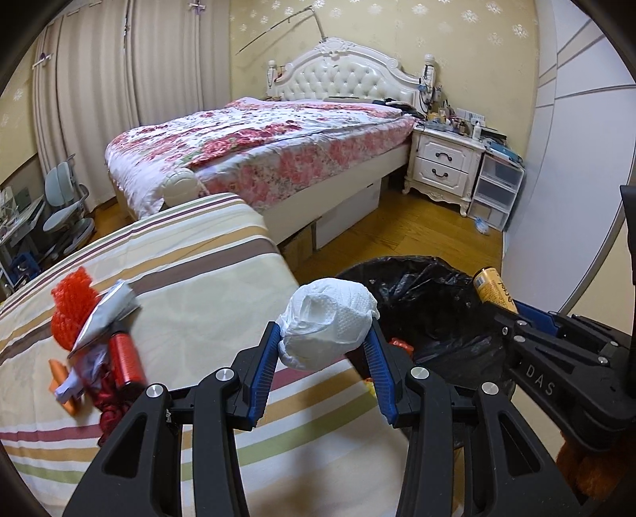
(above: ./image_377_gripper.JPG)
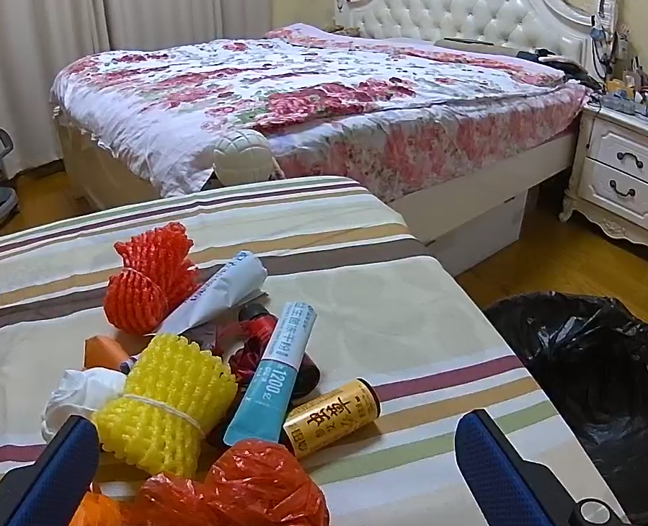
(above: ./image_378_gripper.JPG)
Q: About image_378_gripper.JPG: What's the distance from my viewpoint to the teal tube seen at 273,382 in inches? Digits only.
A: 8.0
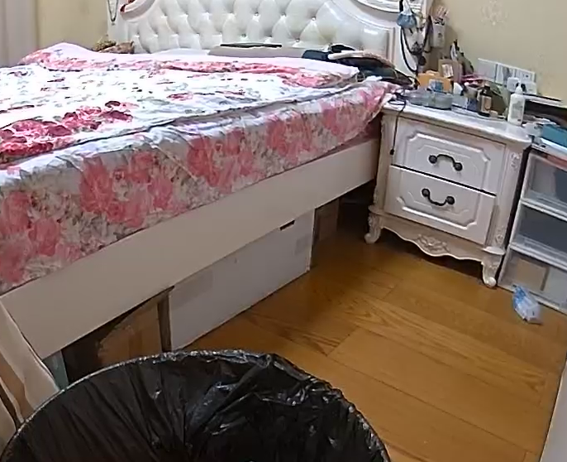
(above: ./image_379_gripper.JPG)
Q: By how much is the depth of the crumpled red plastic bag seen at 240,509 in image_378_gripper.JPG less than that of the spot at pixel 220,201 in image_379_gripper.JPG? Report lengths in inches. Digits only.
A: 41.0
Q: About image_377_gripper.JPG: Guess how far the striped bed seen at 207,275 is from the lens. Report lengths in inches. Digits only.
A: 8.6
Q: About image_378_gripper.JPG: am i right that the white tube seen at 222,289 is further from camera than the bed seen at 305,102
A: no
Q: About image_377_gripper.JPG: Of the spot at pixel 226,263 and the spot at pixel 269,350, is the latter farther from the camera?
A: no
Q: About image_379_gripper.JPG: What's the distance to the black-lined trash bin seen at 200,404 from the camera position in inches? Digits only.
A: 15.1
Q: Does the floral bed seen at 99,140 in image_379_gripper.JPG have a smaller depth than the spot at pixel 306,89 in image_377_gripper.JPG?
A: yes
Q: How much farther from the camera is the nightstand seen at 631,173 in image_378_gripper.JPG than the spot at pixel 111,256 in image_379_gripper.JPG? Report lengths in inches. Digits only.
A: 20.6
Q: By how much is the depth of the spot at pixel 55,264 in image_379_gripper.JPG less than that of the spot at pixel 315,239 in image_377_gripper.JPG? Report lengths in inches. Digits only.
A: 13.8
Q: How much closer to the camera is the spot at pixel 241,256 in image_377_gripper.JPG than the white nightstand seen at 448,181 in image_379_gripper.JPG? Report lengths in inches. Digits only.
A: 58.5
